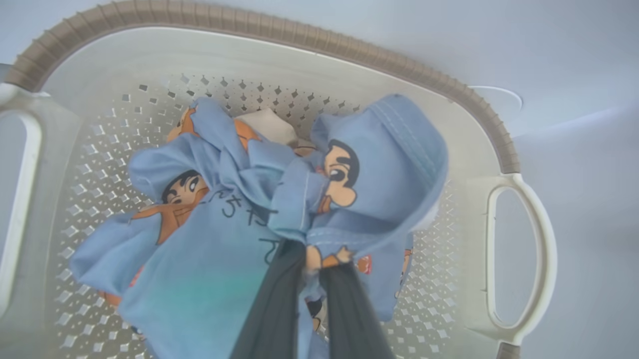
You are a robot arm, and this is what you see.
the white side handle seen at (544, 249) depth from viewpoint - 15.0 cm
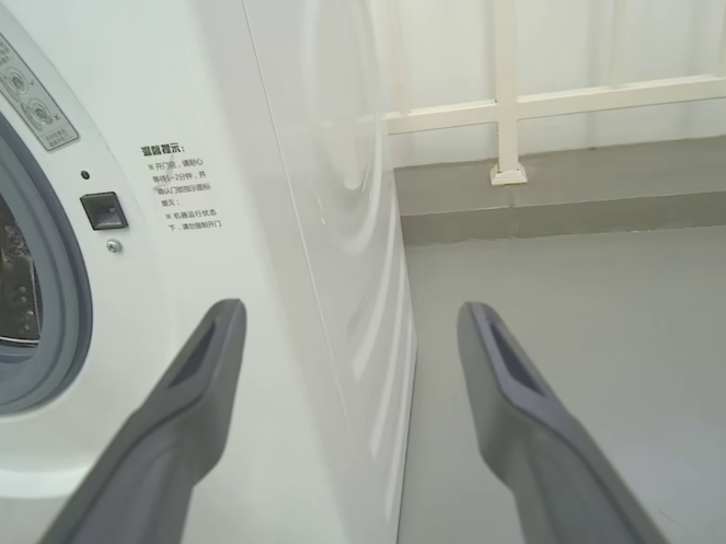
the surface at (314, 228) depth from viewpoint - 34.5 cm
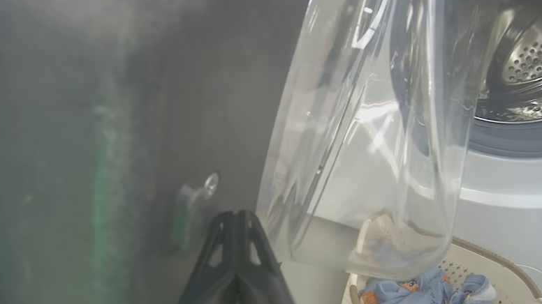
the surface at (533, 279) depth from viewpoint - 59.8 cm
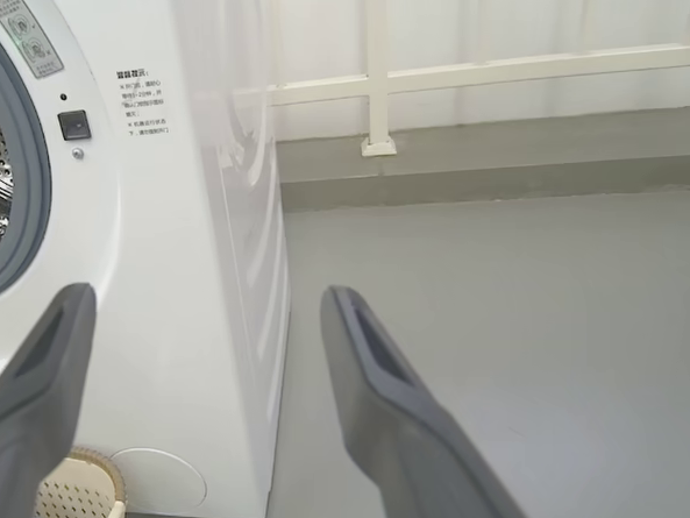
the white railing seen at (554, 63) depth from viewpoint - 120.4 cm
